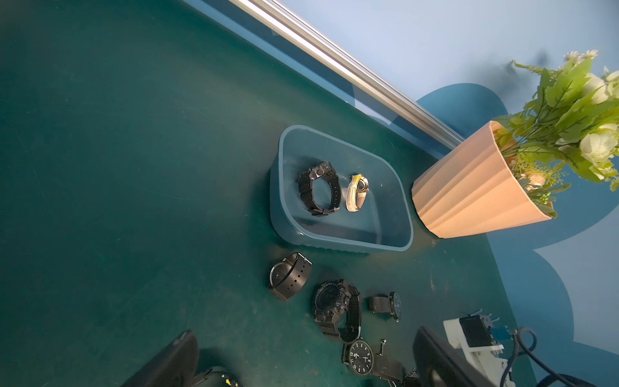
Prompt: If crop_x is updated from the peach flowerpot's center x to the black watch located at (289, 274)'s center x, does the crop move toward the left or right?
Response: left

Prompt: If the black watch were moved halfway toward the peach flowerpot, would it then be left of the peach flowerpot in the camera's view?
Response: yes

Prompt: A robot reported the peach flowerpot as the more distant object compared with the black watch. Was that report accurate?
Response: yes

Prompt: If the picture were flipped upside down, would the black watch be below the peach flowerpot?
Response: no

